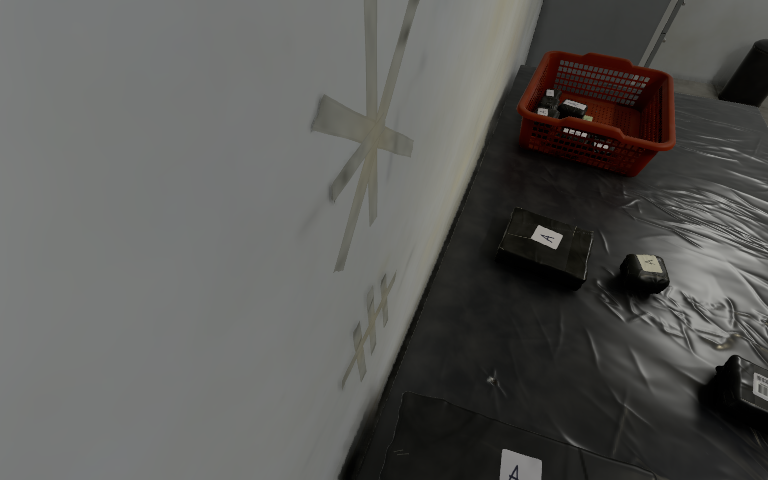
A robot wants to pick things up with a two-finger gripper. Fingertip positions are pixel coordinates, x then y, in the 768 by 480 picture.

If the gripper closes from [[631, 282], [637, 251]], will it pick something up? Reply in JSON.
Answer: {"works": false, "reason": "finger_hits_object"}

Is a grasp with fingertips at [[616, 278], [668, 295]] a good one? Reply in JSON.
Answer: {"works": true}

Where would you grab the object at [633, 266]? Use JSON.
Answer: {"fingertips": [[617, 259], [650, 298]]}

